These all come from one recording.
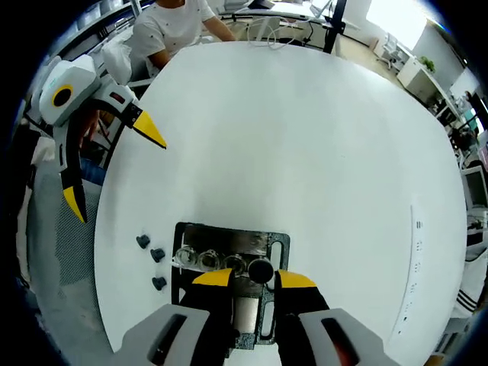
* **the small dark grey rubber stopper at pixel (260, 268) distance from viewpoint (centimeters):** 10.8
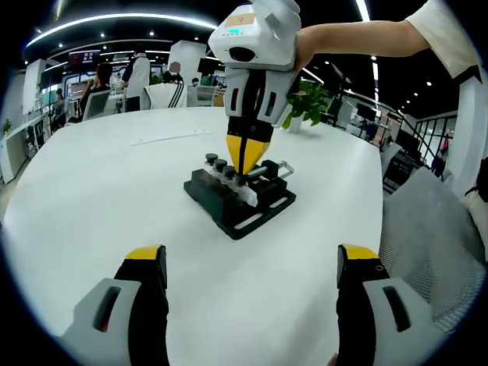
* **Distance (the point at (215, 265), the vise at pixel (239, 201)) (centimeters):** 8.7
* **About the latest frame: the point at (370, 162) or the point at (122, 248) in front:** point at (122, 248)
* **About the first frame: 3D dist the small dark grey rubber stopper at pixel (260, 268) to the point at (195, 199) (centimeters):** 12.5
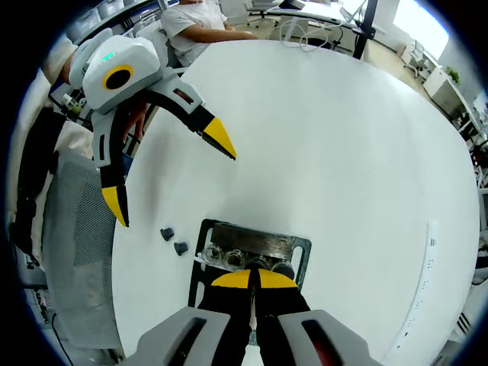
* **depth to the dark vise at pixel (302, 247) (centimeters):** 18.1
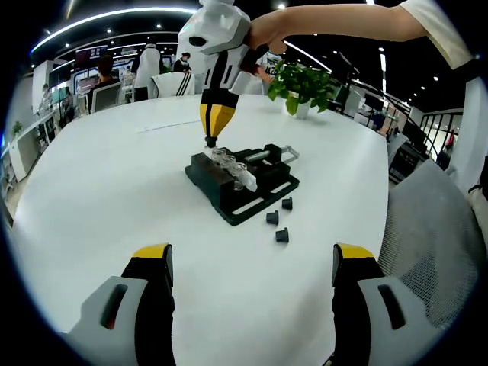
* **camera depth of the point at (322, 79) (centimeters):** 62.1
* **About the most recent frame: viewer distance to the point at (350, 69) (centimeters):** 145.1
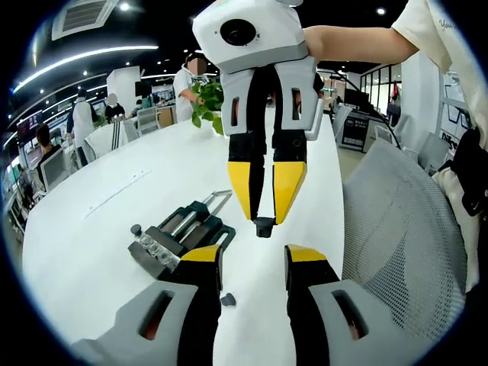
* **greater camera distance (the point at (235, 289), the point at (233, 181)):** point at (235, 289)
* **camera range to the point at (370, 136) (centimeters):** 221.5
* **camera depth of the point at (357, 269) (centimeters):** 18.5
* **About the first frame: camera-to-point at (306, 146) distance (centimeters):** 21.3
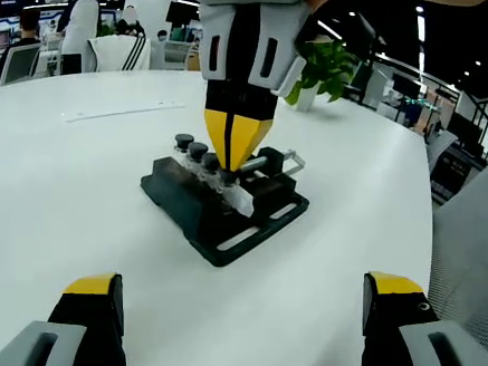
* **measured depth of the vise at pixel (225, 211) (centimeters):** 19.9
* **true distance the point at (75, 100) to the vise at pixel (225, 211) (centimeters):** 53.1
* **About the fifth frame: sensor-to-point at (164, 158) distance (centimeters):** 57.4
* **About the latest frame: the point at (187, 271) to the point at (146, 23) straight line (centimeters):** 521.3
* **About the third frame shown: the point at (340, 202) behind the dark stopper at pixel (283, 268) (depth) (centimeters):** 6.5
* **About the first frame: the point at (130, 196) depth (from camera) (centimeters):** 19.4
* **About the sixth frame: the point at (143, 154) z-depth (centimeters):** 30.8
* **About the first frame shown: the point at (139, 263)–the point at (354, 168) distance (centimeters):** 34.1
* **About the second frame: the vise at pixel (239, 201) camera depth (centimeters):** 21.3
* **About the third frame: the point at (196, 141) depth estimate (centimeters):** 23.8
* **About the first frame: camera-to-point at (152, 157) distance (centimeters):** 20.9
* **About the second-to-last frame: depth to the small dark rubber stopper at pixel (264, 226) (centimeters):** 12.0
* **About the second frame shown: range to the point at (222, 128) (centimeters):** 64.6
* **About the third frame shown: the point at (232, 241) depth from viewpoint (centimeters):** 15.2
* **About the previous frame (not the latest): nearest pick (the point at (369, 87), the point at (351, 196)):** point at (351, 196)
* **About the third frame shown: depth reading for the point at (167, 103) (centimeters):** 13.5
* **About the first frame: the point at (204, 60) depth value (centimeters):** 27.1
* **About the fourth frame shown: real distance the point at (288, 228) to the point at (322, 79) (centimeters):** 75.0
